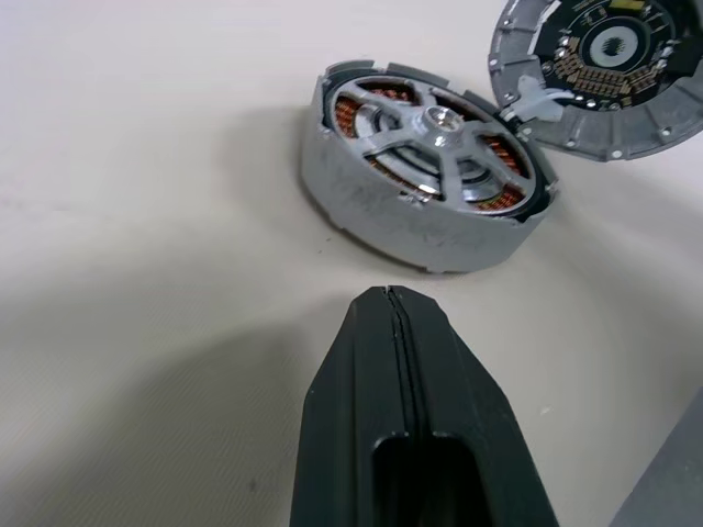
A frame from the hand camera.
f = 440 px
Pixel (6, 294) is how far from the camera? Use centimetres. Leave out the unit. -> 9.7
What is the depth value of pixel (540, 47)? Use centimetres. Leave out the unit. -> 16.8
What's the as-the-crow-flies distance from pixel (426, 138) to pixel (540, 47)? Use centimetres. Leave out the unit. -> 6.8
What is the depth value of pixel (426, 138)? Use centimetres. Leave out the unit. -> 14.7
What distance separates pixel (561, 412) from pixel (6, 294)? Use centimetres. Leave out the unit. -> 14.6
Estimate how far from the lens pixel (553, 23) is. Use centimetres. Leave out the unit. -> 16.4
Pixel (604, 66) and pixel (232, 215): which one is nearer to the camera? -> pixel (232, 215)
Estimate the distance from the camera to pixel (561, 412). Use centimetres. Leave out the unit. -> 12.4
